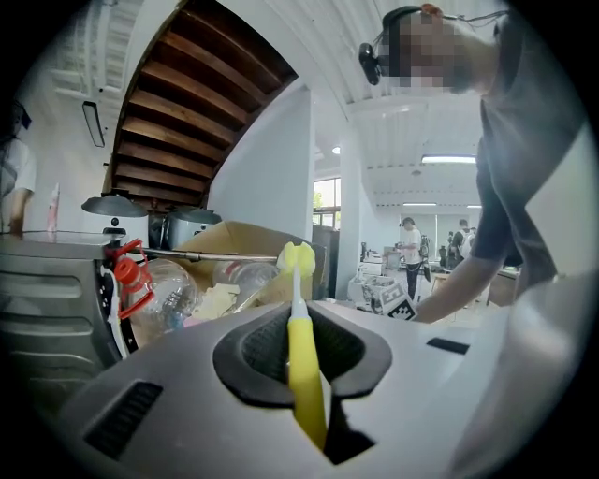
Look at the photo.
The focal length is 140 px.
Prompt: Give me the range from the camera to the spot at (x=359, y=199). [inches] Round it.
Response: I'd estimate 62 in.

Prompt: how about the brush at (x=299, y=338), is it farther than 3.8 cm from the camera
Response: Yep.

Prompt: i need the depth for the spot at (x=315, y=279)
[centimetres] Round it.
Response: Estimated at 62 cm.

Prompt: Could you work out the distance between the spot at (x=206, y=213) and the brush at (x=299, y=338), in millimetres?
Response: 1345 mm

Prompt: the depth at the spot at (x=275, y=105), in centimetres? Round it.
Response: Depth: 127 cm.

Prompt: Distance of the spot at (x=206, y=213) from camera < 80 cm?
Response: Nope.

